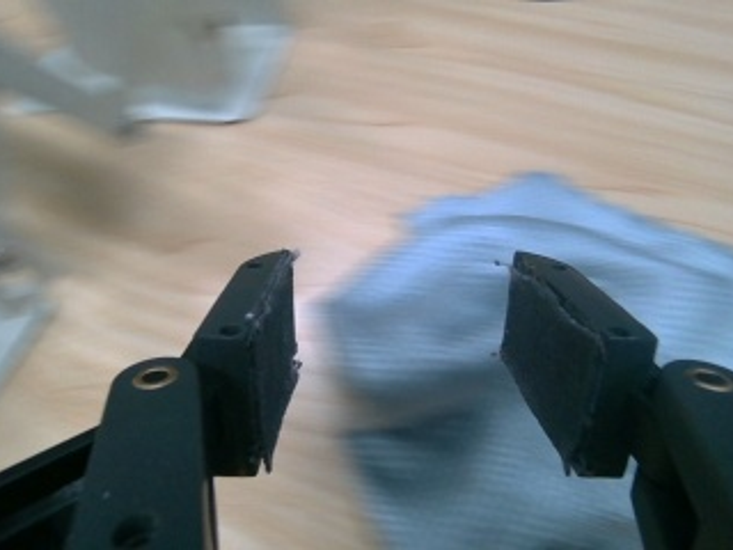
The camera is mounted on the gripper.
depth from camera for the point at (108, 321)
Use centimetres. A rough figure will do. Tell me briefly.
Relative to the camera, the point at (108, 321) sits at a depth of 18 centimetres.
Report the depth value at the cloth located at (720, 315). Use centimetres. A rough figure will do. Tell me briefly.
From the viewpoint of this photo, the cloth located at (720, 315) is 17 centimetres away.
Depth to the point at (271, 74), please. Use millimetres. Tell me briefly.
The range from the camera to the point at (271, 74) is 264 millimetres.
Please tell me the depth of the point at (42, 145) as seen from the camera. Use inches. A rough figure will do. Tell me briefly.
The point at (42, 145) appears at a camera distance of 10 inches.
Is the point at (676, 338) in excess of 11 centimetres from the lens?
yes
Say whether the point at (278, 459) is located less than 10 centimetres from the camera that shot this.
no
